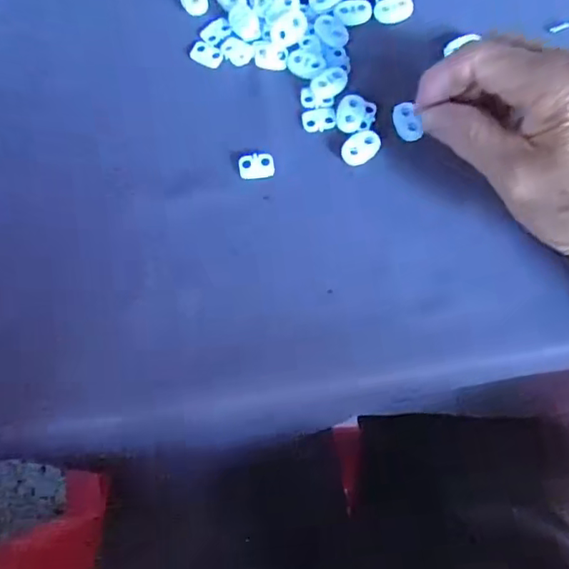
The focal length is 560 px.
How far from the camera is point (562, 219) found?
23.7 cm

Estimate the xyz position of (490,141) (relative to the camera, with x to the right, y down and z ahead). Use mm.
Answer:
(92, -64, 252)

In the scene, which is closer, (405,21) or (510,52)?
(510,52)

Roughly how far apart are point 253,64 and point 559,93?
0.553 ft

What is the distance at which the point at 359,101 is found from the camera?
0.31m

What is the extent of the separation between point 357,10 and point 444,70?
3.77 inches

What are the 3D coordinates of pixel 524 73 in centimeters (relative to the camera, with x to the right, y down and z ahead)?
(10.0, -8.8, 23.3)

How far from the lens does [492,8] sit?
1.099 feet

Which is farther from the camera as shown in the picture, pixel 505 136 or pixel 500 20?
pixel 500 20

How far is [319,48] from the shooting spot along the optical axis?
12.55 inches

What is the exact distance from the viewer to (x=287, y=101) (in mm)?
316

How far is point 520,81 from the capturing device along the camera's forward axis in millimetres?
234

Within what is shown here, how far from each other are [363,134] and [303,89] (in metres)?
0.04

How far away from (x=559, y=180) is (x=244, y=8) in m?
0.20

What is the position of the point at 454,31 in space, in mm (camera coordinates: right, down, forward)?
(101, -150, 332)

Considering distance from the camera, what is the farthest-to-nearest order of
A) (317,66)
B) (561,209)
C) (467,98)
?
(317,66), (467,98), (561,209)

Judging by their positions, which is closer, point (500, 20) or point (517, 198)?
point (517, 198)

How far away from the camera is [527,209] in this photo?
0.807 feet

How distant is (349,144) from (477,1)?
0.419 ft

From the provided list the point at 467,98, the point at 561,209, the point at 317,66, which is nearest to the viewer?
the point at 561,209

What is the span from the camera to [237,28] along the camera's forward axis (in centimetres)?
32.6

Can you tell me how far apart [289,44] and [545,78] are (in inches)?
5.81

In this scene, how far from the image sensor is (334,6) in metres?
0.33
